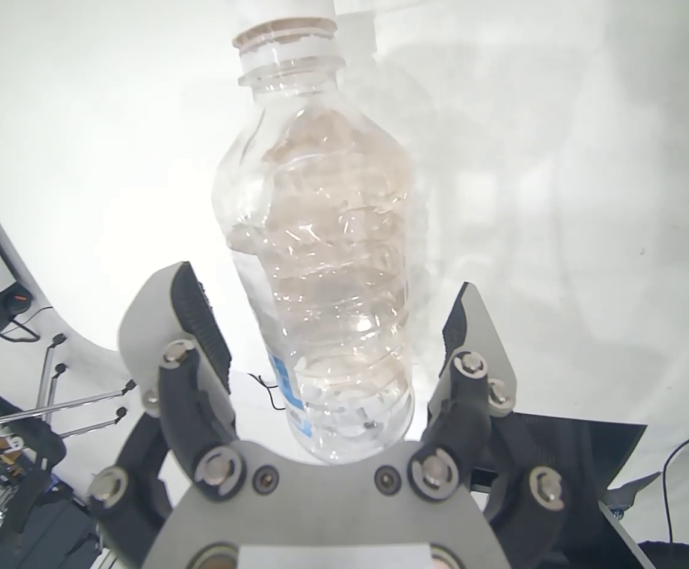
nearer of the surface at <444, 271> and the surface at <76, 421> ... The surface at <444, 271>.
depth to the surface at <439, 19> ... 9.1 centimeters.
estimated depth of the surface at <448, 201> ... 12.4 centimeters.
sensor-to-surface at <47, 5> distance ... 10.7 centimeters.
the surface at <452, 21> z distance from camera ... 9.1 centimeters.
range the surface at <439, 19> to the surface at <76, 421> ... 292.0 centimeters.
